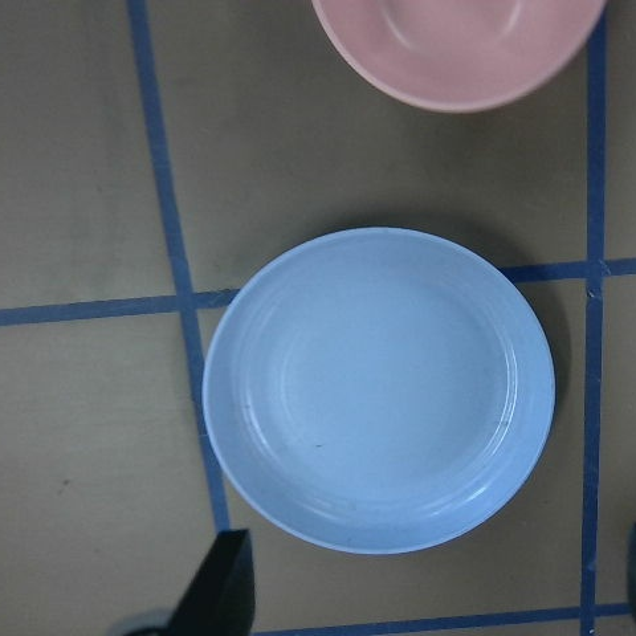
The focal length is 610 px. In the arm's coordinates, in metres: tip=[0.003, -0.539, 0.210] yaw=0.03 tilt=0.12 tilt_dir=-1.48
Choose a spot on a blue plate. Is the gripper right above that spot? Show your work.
Blue plate: at (378, 383)
Going straight down, the gripper lands at: (409, 341)
Offset right in the image ≈ -0.019 m
Offset up in the image ≈ -0.026 m
Image right, in the arm's axes = (cos(yaw), sin(yaw)) = (cos(0.03), sin(0.03)) = (1.000, 0.030)
Image up, in the arm's axes = (-sin(yaw), cos(yaw)) = (-0.030, 1.000)
Move = offset right × image right + offset up × image up = -0.019 × (1.000, 0.030) + (-0.026) × (-0.030, 1.000) = (-0.018, -0.027) m
Target = tip + move = (0.003, -0.539) + (-0.018, -0.027) = (-0.015, -0.566) m
Distance to move = √((-0.018)² + (-0.027)²) = 0.032 m
Lined up (within 0.02 m)? 0.032 ≥ 0.02, so no
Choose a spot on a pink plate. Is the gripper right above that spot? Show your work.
Pink plate: at (451, 56)
Going straight down, the gripper lands at: (409, 341)
Offset right in the image ≈ 0.023 m
Offset up in the image ≈ 0.156 m
Image right, in the arm's axes = (cos(yaw), sin(yaw)) = (cos(0.03), sin(0.03)) = (1.000, 0.030)
Image up, in the arm's axes = (-sin(yaw), cos(yaw)) = (-0.030, 1.000)
Move = offset right × image right + offset up × image up = 0.023 × (1.000, 0.030) + 0.156 × (-0.030, 1.000) = (0.018, 0.157) m
Target = tip + move = (0.003, -0.539) + (0.018, 0.157) = (0.021, -0.382) m
Distance to move = √(0.018² + 0.157²) = 0.158 m
Lined up (within 0.02 m)? 0.158 ≥ 0.02, so no
